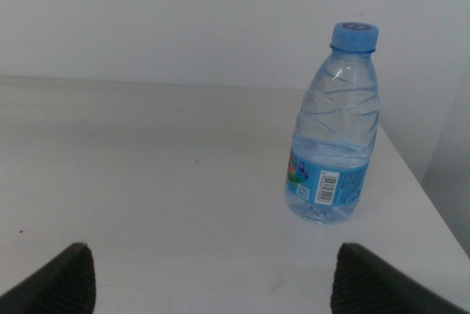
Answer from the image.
1. Is it false that the blue cap located at [354, 35] is smaller than the bottle located at [337, 117] in real life?
no
2. If objects in the photo were listed from top to bottom, which of the blue cap located at [354, 35] or the bottle located at [337, 117] would come later?
the bottle
3. Does moving the bottle located at [337, 117] to the image centre require decreasing its x-coordinate?
yes
